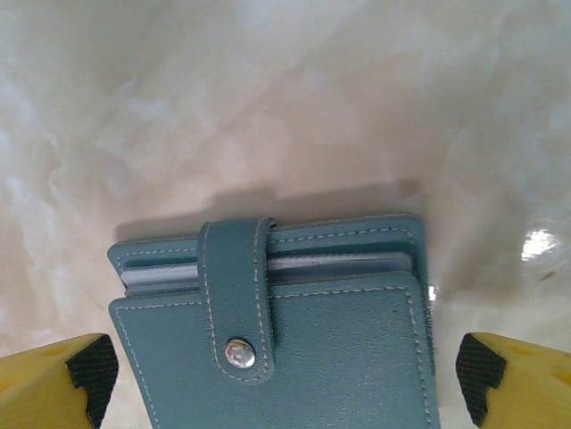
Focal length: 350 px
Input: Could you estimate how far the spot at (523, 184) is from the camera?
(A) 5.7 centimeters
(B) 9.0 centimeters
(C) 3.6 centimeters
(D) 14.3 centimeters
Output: B
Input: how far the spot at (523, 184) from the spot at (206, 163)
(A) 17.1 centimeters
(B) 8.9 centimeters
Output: B
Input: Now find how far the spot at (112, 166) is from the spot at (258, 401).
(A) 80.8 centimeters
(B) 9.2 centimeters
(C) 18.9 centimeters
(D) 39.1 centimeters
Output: B
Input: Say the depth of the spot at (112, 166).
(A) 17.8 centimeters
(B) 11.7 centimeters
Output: B
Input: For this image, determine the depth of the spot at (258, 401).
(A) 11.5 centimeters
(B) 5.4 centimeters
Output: A
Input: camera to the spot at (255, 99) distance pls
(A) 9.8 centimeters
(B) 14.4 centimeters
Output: A
